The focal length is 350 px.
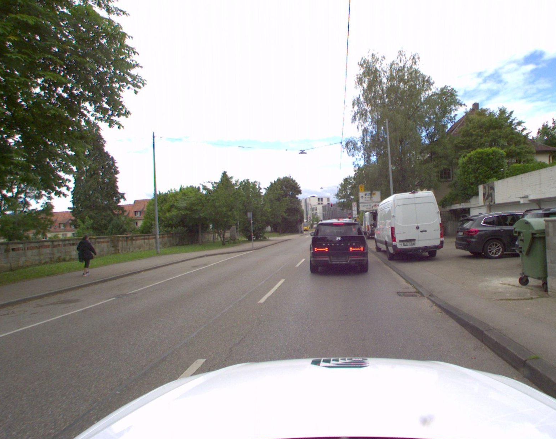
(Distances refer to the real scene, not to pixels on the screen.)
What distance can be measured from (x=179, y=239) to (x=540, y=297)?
35097 mm

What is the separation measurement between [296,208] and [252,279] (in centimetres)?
5892

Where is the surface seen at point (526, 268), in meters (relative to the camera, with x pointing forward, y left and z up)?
(6.45, -5.18, -1.00)

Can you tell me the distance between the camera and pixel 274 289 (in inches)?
335

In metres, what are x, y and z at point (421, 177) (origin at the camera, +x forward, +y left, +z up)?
(27.43, -12.04, 3.45)

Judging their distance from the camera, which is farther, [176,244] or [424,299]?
[176,244]

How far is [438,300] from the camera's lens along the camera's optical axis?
6.34 metres

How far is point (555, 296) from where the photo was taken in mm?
5495

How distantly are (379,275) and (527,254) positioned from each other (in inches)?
171

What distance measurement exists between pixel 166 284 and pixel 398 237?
807 cm

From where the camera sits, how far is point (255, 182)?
139ft

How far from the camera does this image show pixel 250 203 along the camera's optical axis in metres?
42.8

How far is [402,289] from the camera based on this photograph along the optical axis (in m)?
7.89

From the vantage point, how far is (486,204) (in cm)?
1967

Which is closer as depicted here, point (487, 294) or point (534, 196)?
point (487, 294)

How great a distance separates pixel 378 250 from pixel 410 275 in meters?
8.63

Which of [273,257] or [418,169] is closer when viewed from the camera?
[273,257]

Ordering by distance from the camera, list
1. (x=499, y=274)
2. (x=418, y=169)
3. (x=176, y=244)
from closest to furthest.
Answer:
1. (x=499, y=274)
2. (x=418, y=169)
3. (x=176, y=244)

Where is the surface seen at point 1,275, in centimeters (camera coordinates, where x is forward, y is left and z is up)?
(1611, 1094, -226)

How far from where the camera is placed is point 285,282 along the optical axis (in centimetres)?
944

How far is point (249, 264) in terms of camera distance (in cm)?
1545

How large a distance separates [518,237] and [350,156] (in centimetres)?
2383

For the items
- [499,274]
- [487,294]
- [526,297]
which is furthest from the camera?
[499,274]
